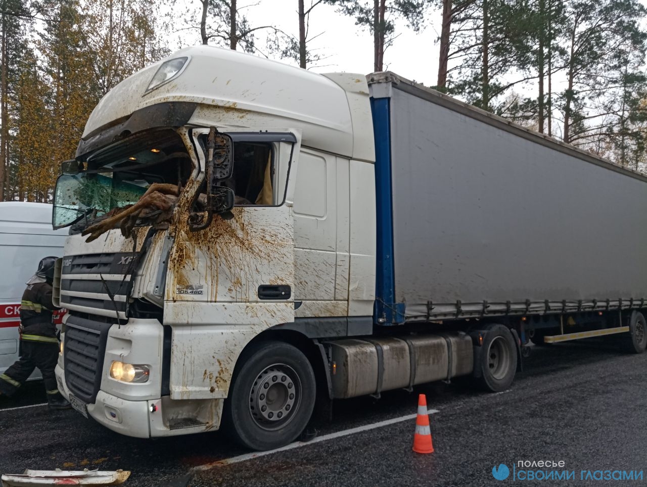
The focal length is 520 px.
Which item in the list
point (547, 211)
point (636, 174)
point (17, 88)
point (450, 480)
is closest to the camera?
point (450, 480)

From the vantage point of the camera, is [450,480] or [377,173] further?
[377,173]

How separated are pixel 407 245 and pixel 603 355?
7831 mm

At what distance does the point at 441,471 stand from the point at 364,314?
1.77 meters

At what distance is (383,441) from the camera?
4.97 m

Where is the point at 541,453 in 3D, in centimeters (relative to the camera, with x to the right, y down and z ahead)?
(194, 187, 466)

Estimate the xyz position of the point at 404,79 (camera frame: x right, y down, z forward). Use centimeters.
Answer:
(90, -183, 586)

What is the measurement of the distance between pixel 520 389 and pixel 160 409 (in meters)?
5.45

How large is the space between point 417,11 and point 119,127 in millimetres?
14930

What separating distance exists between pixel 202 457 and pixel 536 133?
657 cm

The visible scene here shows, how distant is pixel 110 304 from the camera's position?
4.18 m

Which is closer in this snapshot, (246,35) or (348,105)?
(348,105)

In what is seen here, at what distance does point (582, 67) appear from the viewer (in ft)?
70.9

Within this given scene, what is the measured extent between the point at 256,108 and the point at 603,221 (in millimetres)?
7963

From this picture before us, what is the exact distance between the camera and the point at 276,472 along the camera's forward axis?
4.13 metres

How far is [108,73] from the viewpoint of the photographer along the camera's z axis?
695 inches

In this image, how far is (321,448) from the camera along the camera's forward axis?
4.74 m

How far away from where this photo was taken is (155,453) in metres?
4.63

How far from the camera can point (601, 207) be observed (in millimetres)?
9875

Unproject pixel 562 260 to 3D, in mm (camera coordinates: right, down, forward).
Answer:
(3909, 272, 8547)

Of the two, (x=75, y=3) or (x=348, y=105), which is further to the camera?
(x=75, y=3)

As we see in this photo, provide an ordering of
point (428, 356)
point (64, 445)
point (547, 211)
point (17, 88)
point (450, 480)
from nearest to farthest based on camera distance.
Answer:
point (450, 480)
point (64, 445)
point (428, 356)
point (547, 211)
point (17, 88)

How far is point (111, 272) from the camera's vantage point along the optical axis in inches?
167
